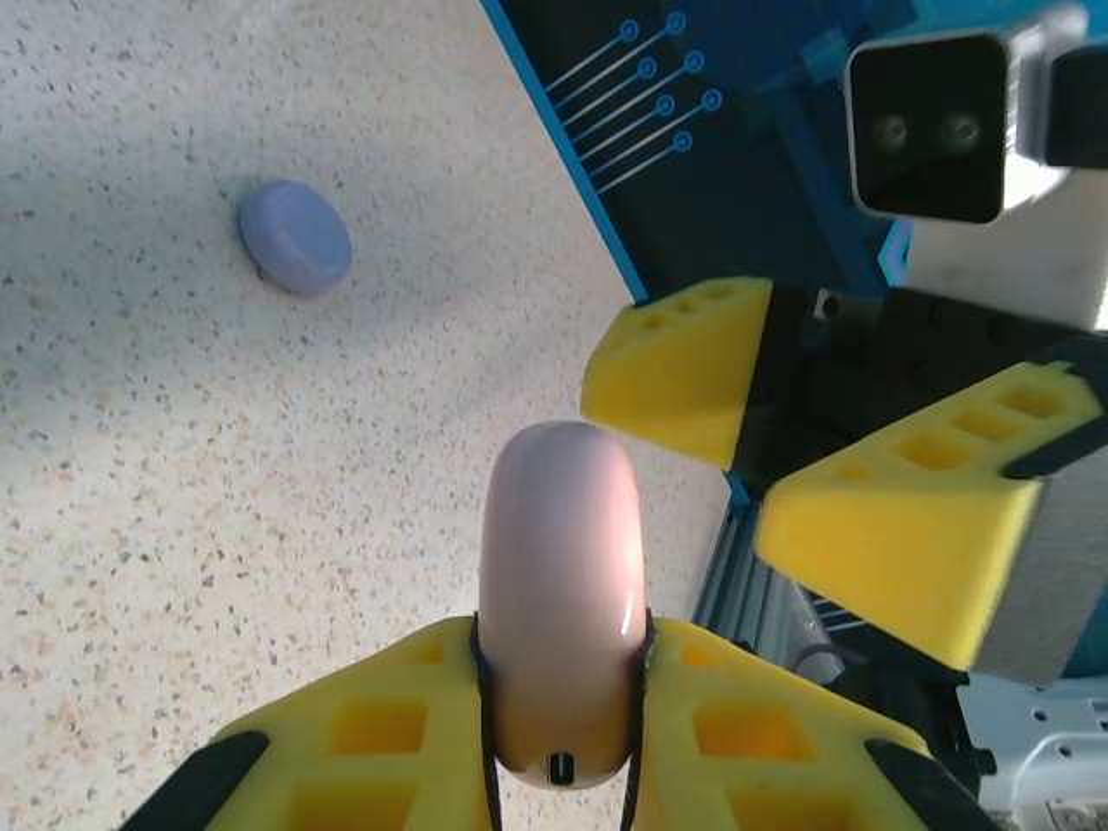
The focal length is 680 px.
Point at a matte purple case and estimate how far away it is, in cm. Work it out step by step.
Pixel: (295, 238)
Opposite edges: (264, 184), (325, 291)
Apparent size = sqrt((325 - 264)^2 + (291 - 184)^2) = 123 px
True size ≈ 4.9 cm
Distance = focal length * true size / apparent size = 680 * 4.9 / 123 = 27.1 cm
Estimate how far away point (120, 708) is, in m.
0.185
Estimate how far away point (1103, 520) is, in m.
0.109
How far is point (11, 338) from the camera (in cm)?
19.6
